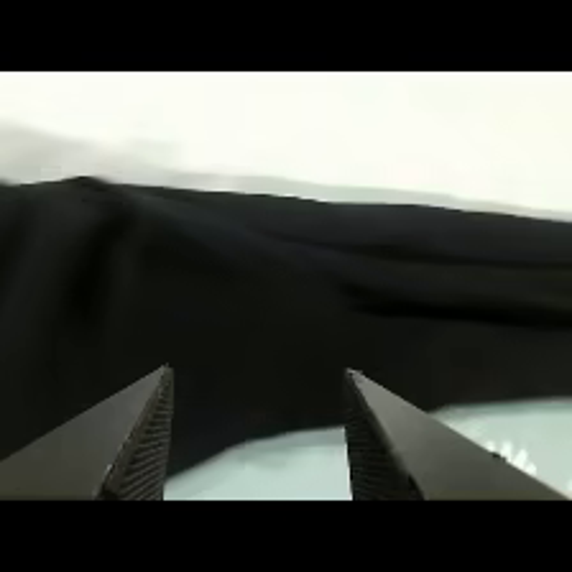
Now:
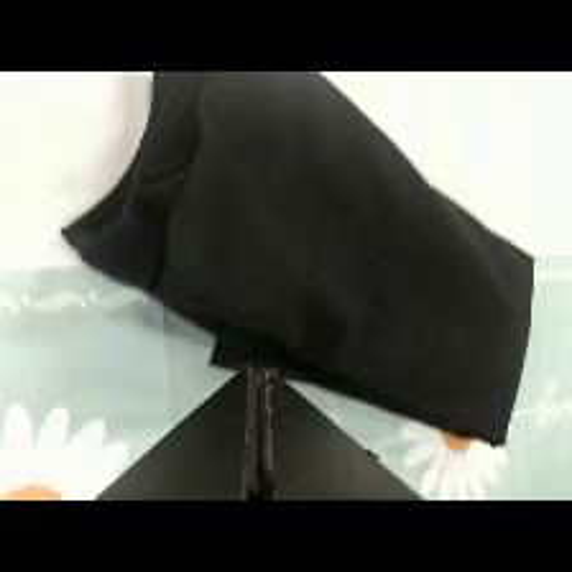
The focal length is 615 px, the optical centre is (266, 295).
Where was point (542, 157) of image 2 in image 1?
out of view
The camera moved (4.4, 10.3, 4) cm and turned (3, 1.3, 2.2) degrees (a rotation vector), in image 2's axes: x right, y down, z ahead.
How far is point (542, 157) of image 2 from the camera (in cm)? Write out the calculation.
In image 1: out of view, so can't triangulate
Estimated depth ≈ 54.4 cm
